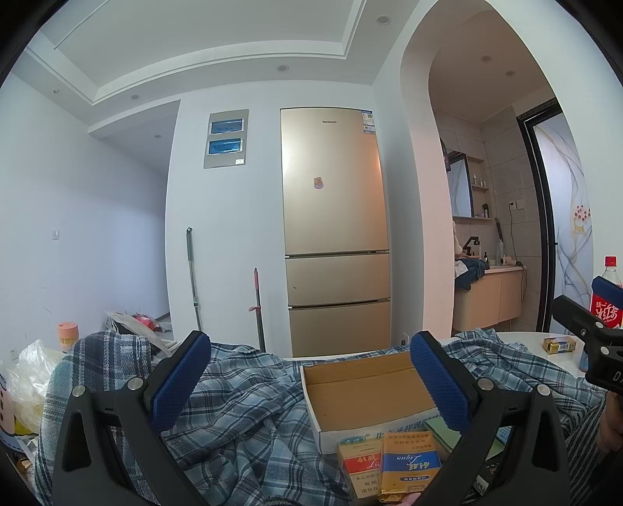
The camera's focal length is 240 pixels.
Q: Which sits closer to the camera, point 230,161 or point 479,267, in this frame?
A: Point 479,267
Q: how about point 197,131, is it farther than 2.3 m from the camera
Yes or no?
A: No
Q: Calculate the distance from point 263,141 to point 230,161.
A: 0.29 m
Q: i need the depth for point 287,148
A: 1.12 m
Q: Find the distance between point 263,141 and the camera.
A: 1.61 m
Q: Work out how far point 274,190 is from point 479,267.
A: 1.48 m
